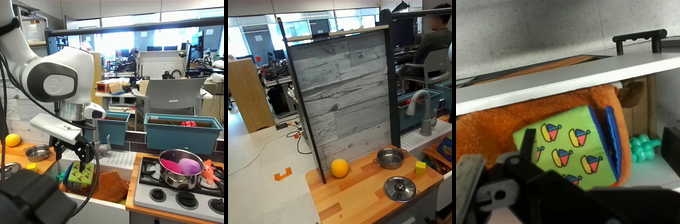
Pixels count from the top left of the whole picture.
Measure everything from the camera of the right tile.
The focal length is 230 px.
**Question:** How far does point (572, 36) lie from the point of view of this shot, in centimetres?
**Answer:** 82.1 centimetres.

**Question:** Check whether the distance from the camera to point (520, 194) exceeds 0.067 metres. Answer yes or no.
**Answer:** Yes.

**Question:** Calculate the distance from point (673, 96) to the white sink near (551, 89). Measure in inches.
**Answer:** 6.2 inches.

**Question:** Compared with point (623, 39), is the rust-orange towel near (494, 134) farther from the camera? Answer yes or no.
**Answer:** No.

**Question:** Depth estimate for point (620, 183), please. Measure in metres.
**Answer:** 0.308 metres.

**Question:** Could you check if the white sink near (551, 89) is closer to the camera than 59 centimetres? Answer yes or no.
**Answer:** Yes.

